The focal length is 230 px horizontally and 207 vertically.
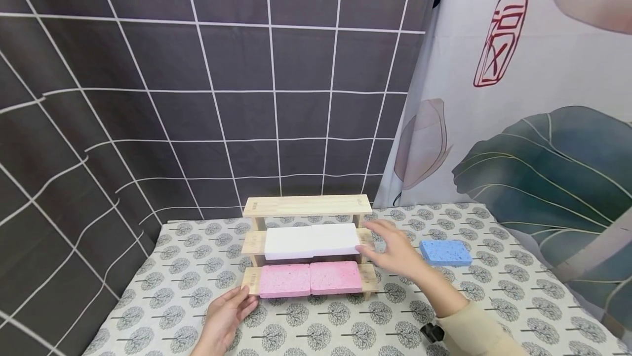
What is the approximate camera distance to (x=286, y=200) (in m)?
0.578

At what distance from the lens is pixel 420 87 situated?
0.556 meters

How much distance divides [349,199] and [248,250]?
267 mm

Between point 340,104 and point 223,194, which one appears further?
point 223,194

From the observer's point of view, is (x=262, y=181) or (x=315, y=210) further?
(x=262, y=181)

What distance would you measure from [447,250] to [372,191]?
0.851 feet

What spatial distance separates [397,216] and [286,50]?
593mm

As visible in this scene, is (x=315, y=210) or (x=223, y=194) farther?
(x=223, y=194)

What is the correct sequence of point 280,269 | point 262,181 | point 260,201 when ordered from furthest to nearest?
point 262,181 > point 260,201 > point 280,269

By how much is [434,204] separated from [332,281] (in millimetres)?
484

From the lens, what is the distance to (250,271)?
1.730 feet

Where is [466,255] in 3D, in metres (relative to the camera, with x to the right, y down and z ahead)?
(0.386, 0.217, 0.584)

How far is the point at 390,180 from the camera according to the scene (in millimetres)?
708

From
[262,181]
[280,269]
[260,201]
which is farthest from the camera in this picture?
[262,181]

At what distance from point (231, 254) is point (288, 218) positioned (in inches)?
7.91

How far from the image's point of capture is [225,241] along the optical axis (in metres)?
0.660

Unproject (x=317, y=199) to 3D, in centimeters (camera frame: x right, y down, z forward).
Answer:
(1.1, 6.0, 57.5)

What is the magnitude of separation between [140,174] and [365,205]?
1.851 feet

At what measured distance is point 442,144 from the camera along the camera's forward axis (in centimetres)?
62.3

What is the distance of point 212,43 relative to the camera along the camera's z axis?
1.396 ft

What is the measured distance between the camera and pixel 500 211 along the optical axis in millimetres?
698

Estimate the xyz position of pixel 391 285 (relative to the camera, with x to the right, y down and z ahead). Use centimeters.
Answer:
(18.4, 28.1, 54.5)

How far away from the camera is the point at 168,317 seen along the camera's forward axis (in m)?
0.485
